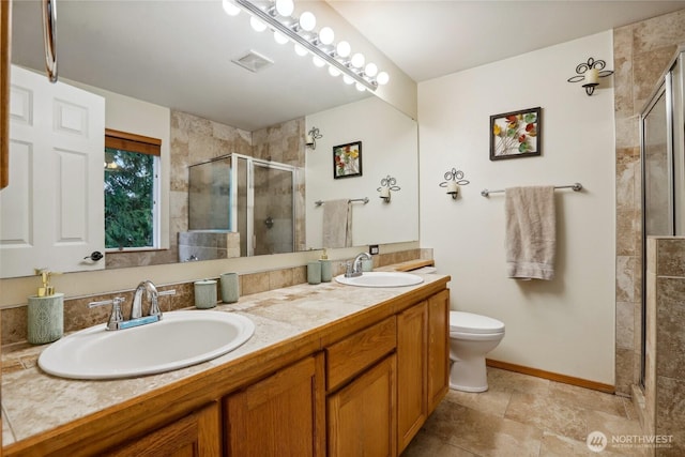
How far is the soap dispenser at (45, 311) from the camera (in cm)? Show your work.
Edge pixels: (45, 269), (45, 344)
Real span ≈ 18.4 cm
Span in pixels = 344 - 269 = 75 px
Focal length ≈ 320 px
Distance = focal length · real span / span in pixels = 320 · 18.4 / 75 = 78.5 cm
